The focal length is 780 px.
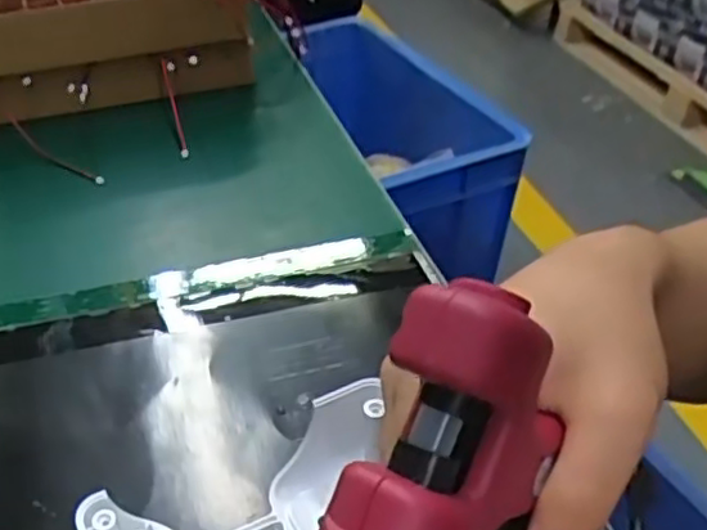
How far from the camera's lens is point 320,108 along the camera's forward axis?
0.65 metres

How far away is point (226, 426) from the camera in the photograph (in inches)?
14.73

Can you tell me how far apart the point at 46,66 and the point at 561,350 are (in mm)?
473

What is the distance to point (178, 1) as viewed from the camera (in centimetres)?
58.6

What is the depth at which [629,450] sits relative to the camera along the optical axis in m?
0.23

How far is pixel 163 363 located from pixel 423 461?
24.4 centimetres

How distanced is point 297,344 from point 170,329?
0.07 metres

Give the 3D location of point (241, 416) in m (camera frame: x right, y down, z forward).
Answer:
(-0.058, 0.077, 0.382)

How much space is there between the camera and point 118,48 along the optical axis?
58.9cm

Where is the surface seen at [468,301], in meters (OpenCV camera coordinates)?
(0.025, 0.010, 0.191)

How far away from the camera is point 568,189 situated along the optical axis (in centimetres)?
207.5

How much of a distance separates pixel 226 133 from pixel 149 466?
32.6 centimetres

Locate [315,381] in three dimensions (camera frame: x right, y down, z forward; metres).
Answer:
(-0.022, 0.062, 0.404)

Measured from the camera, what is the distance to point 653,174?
2022 mm

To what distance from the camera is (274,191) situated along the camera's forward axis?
1.818 feet

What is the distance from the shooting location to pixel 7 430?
0.36 metres
